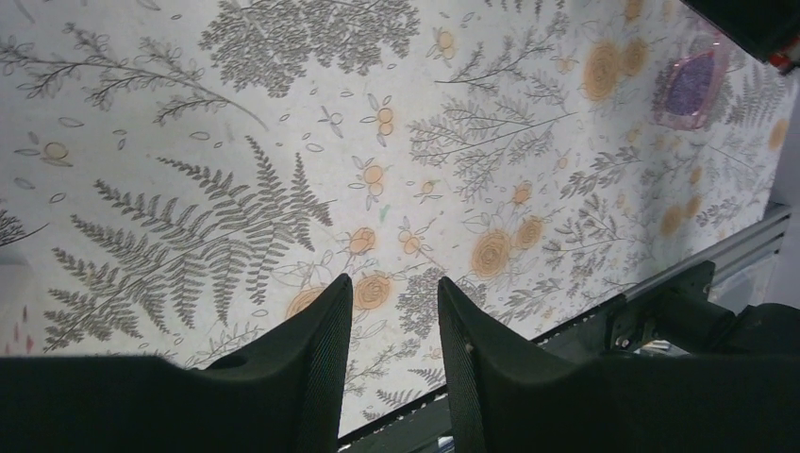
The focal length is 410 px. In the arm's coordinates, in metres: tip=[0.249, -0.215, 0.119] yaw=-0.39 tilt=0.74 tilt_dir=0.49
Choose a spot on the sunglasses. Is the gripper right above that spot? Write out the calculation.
Sunglasses: pixel (691, 90)
Where the gripper would land: (303, 209)
Gap right in the image ≈ 0.390 m
Gap up in the image ≈ 0.072 m
Image right, in the arm's axes = (cos(yaw), sin(yaw)) = (cos(-0.39), sin(-0.39)) = (0.925, -0.380)
Image up, in the arm's axes = (-sin(yaw), cos(yaw)) = (0.380, 0.925)
Move = gap right × image right + gap up × image up = 0.390 × (0.925, -0.380) + 0.072 × (0.380, 0.925) = (0.388, -0.082) m
New position = tip + move = (0.249, -0.215) + (0.388, -0.082) = (0.637, -0.297) m
Length of the move = √(0.388² + (-0.082)²) = 0.397 m
Lined up (within 0.02 m)? 0.397 ≥ 0.02, so no
